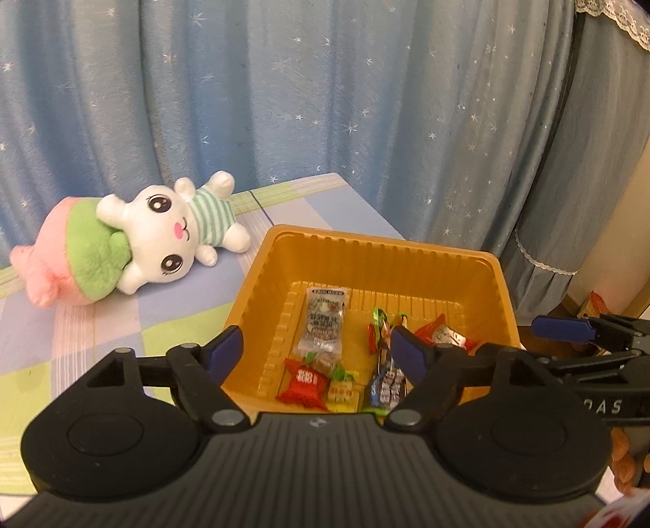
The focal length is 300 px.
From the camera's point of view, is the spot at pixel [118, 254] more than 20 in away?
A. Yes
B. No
B
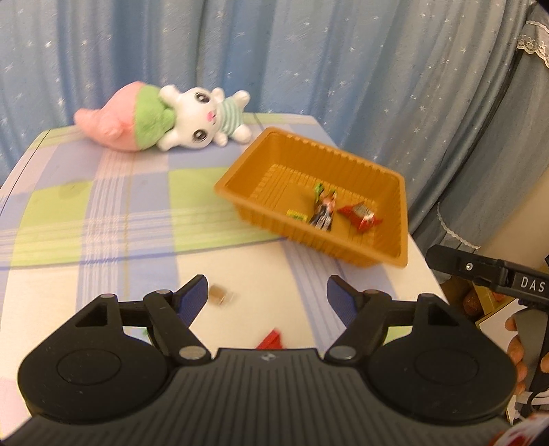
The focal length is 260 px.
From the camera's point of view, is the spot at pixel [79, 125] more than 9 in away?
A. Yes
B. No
A
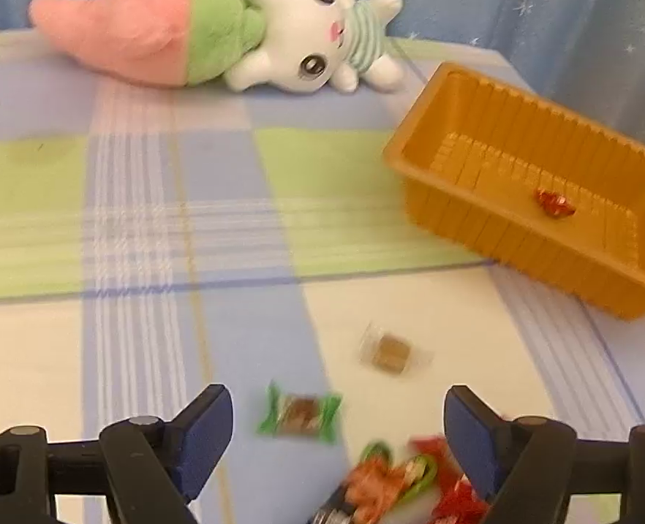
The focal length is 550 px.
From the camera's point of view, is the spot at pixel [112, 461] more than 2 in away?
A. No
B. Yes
B
